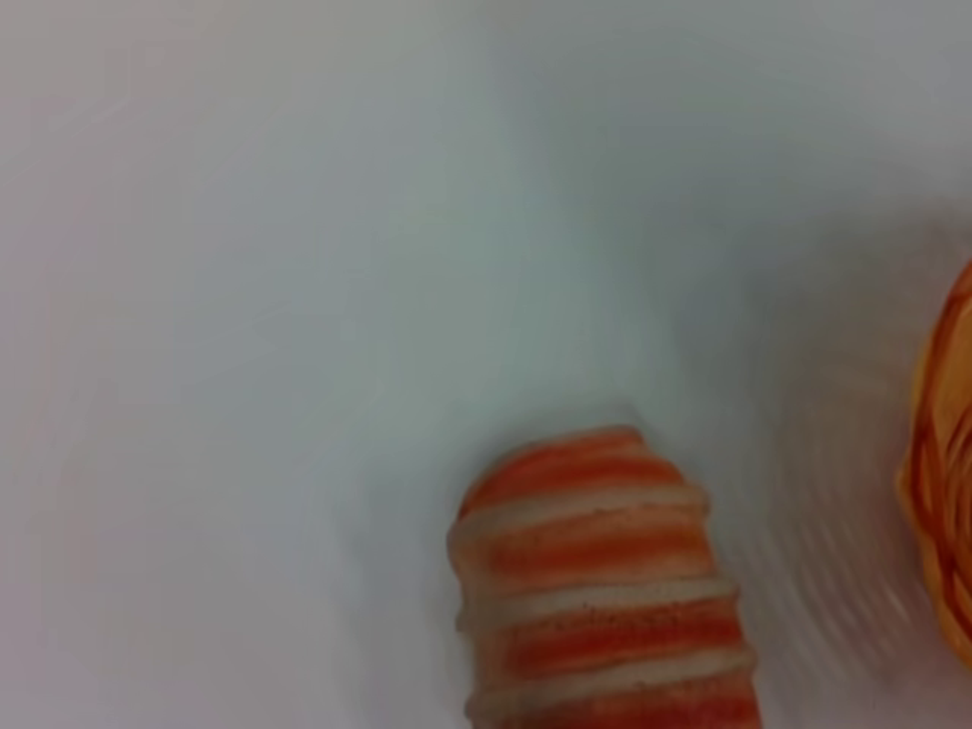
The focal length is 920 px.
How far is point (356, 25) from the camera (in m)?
0.277
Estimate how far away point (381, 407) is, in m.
0.233
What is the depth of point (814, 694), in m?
0.223
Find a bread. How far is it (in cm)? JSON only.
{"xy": [600, 585], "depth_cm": 19.0}
